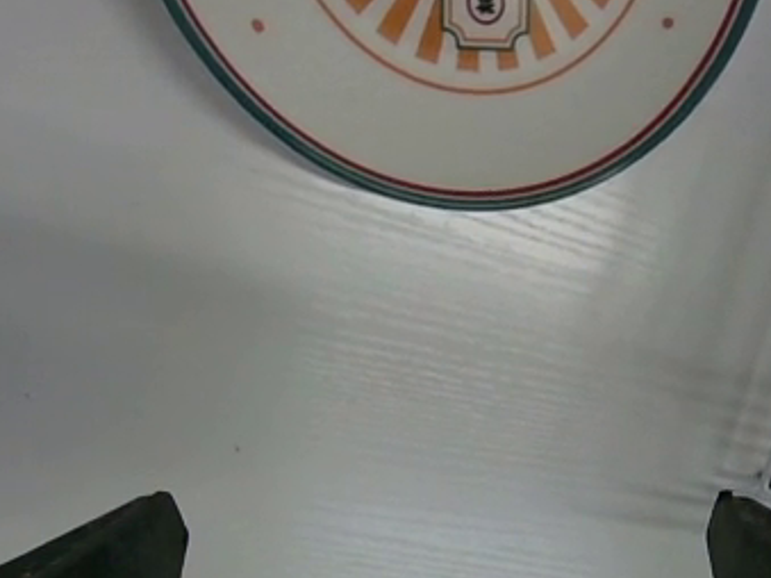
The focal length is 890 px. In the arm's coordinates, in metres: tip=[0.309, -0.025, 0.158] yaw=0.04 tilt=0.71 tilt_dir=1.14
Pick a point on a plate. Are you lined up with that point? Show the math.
Plate: pixel (469, 30)
Spot straight below the gripper: (287, 350)
Error right in the picture ≈ 0.061 m
Error up in the picture ≈ 0.098 m
Picture right, in the arm's axes = (cos(yaw), sin(yaw)) = (cos(0.04), sin(0.04)) = (0.999, 0.040)
Picture up, in the arm's axes = (-sin(yaw), cos(yaw)) = (-0.040, 0.999)
Move = error right * picture right + error up * picture up = 0.061 * (0.999, 0.040) + 0.098 * (-0.040, 0.999) = (0.057, 0.100) m
Goal = tip + move = (0.309, -0.025) + (0.057, 0.100) = (0.366, 0.075) m
Length of the move = sqrt(0.057^2 + 0.100^2) = 0.115 m
Lined up (within 0.02 m)? 0.115 >= 0.02, so no
